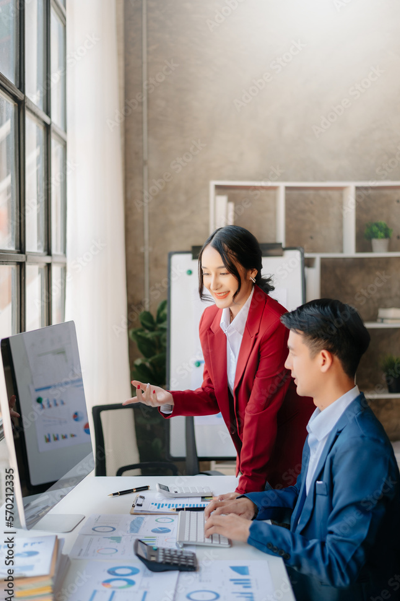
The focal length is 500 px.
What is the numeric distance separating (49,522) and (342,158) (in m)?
3.20

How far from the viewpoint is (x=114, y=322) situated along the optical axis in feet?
9.24

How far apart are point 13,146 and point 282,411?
1510 mm

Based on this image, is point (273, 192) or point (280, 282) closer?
point (280, 282)

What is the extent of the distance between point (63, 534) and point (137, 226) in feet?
8.47

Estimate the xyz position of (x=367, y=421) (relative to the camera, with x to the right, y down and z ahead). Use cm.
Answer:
(40, 29, 117)

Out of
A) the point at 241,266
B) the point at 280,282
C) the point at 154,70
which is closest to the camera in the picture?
the point at 241,266

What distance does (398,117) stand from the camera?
3670 mm

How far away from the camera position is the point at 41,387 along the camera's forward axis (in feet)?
4.14

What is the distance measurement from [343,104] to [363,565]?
333 centimetres

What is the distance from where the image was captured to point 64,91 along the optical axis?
9.21 feet

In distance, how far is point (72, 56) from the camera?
2.52 meters

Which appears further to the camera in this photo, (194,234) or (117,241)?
(194,234)

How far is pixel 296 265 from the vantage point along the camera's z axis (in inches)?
114

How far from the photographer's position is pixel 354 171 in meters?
3.67

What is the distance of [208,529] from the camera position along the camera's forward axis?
121 cm

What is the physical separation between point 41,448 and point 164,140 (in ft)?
9.16

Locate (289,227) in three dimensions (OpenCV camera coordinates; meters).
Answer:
(0.66, -0.54, 3.66)

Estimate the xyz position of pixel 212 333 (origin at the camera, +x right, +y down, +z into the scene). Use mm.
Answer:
(46, 124, 1869)

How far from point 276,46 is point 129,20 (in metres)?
1.07

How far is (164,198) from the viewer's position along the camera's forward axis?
3.59 metres

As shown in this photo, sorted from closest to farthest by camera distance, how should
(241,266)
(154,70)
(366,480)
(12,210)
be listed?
(366,480) < (241,266) < (12,210) < (154,70)

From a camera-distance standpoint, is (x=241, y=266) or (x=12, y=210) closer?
(x=241, y=266)
